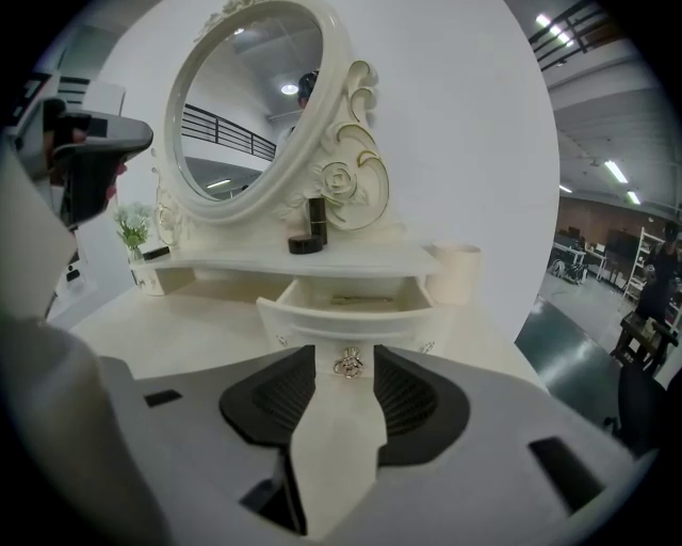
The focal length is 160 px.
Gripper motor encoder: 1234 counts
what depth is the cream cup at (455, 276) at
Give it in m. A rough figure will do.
Somewhere near 0.21 metres.

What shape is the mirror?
Oval

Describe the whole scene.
A gripper with black fingertips points toward a cream vanity table with an ornate mirror and some small items on its shelf. Another gripper-like device is visible on the left. Behind the table is a white wall, and to the right is a large indoor workspace with ceiling lights and furniture.

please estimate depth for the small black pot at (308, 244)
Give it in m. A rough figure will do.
Close to 0.21 metres.

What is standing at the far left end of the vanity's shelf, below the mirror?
It is a small plant or bunch of flowers with green stems in a vase.

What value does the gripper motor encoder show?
The gripper motor encoder shows 1234 counts.

